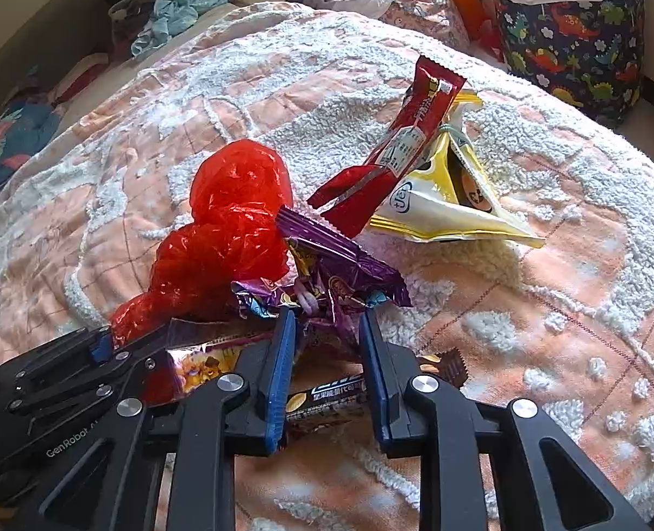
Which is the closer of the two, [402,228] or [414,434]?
[414,434]

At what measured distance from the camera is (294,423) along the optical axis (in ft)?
0.364

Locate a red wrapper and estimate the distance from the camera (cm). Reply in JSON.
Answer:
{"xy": [400, 147], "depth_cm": 14.3}

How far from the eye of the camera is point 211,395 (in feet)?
0.243

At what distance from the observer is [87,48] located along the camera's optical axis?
1.191 m

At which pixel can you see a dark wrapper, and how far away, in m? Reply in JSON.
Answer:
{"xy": [324, 405], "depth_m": 0.109}

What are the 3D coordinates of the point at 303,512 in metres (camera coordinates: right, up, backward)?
(-0.009, -0.094, -0.100)

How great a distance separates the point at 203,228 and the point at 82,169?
38.8 centimetres

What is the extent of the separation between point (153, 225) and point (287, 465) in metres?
0.178

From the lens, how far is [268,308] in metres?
0.120

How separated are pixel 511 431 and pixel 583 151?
6.76 inches

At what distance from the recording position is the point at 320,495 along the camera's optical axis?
103 mm

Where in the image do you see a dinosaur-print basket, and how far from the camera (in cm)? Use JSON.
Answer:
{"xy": [574, 39], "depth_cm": 52.8}

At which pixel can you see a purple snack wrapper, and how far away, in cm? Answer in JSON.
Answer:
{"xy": [340, 267], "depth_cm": 12.6}

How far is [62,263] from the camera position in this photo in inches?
9.17

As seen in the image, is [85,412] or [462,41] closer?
[85,412]

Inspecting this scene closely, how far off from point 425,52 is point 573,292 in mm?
220

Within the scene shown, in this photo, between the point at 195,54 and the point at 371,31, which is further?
the point at 195,54

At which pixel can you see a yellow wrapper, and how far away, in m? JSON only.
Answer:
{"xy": [444, 202], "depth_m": 0.132}

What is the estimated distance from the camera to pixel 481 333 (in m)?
0.122

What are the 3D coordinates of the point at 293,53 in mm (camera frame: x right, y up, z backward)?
(-34, 213, -287)

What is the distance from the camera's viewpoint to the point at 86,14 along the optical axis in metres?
1.062
